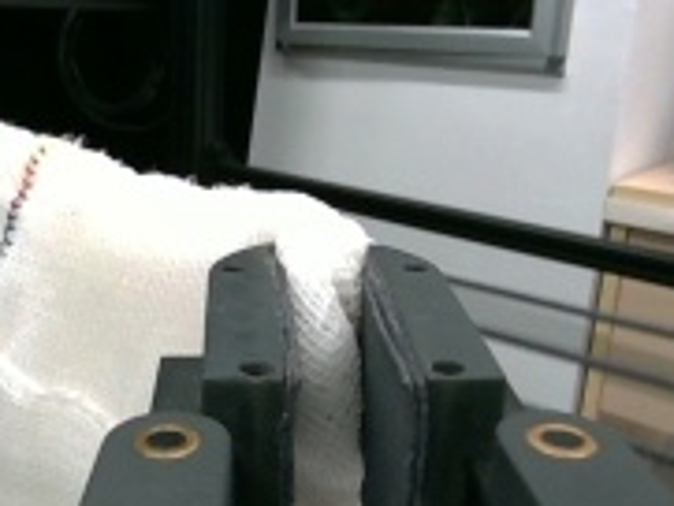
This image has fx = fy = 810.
Seen from the camera, point column 608, row 213 lies at a depth of 1.43 m.
The scene depth at point column 340, row 266 is 0.11 m.
From point column 340, row 266 to point column 597, row 106 it is 1.39 m.
